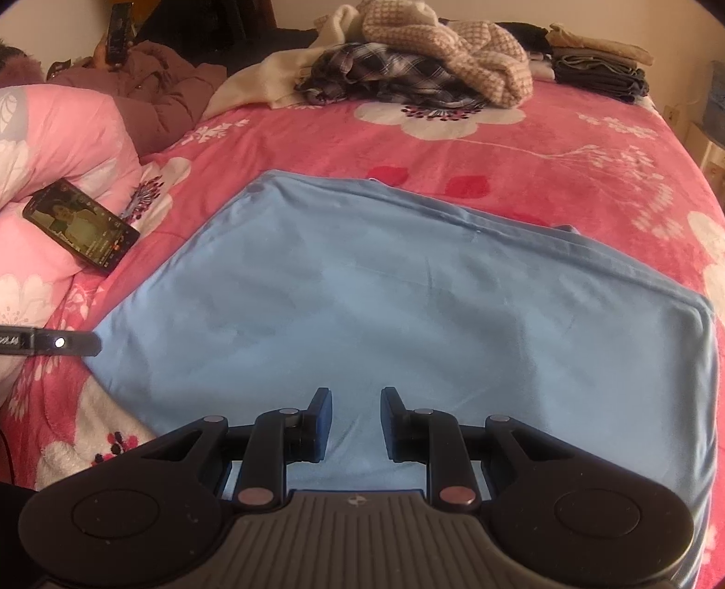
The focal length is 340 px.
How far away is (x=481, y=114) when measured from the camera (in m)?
0.437

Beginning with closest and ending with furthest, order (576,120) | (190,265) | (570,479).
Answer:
(570,479)
(190,265)
(576,120)

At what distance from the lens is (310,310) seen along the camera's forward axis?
23.6 centimetres

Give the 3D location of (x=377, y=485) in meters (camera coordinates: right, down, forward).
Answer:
(0.008, 0.099, 0.162)

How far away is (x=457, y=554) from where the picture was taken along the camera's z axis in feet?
0.134

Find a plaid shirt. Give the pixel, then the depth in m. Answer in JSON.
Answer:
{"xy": [384, 74], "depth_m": 0.435}

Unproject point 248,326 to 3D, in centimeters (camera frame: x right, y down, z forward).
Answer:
(-8.1, 2.2, 23.7)

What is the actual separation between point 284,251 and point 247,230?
0.051m

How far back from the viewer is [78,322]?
275 millimetres

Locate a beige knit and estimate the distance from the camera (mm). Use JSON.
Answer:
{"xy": [452, 46], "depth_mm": 392}

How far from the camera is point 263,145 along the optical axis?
42.7 cm

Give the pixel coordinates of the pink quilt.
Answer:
(49, 135)

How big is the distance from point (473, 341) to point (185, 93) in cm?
65.7

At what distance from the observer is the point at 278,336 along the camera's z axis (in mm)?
228

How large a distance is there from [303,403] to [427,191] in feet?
0.758

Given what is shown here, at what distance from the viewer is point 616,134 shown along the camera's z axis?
0.375 metres

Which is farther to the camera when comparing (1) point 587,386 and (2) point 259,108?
(2) point 259,108

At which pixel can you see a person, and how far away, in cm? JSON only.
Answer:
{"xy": [142, 84], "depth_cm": 52.1}

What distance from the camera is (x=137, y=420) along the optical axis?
0.207m

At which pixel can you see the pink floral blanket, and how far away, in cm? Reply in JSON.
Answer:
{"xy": [545, 135], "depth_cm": 37.8}

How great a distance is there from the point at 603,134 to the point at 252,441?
55.3cm

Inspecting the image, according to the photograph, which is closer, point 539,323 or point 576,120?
point 539,323
